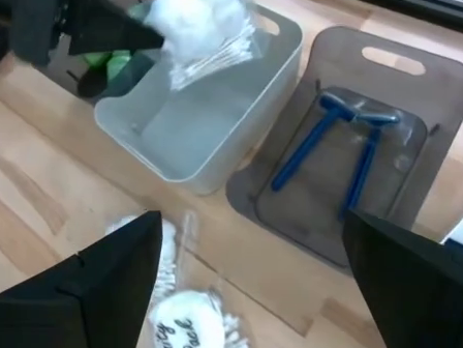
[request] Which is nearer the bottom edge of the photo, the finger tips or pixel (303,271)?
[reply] pixel (303,271)
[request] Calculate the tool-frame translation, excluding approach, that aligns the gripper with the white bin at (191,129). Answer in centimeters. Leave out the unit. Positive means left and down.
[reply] 5.4, 3.9
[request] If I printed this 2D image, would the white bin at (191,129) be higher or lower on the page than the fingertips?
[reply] higher
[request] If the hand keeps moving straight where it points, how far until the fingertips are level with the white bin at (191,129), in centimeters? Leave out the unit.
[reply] 29.4
